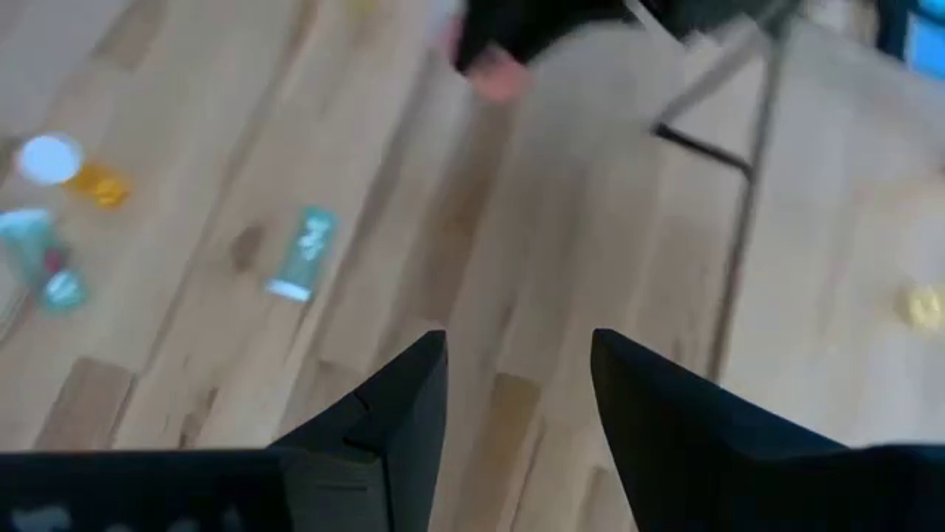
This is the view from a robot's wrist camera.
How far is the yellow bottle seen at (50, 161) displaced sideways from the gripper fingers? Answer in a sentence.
I need to move sideways to line up with the yellow bottle seen at (50, 161), and the move is 250mm to the left.
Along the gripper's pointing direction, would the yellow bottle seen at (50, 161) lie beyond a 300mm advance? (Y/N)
N.
